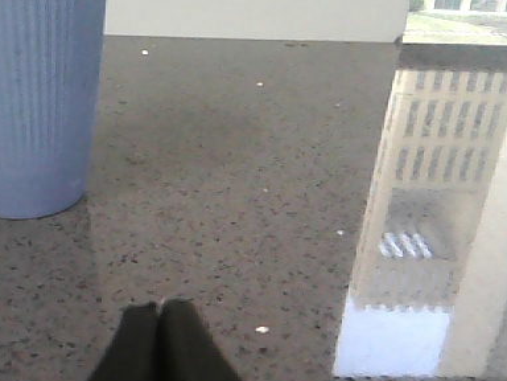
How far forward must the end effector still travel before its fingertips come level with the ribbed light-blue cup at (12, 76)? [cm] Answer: 14.8cm.
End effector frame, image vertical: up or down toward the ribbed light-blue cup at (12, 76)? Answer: Up.
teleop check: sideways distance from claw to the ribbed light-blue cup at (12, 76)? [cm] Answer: 5.7cm to the left.
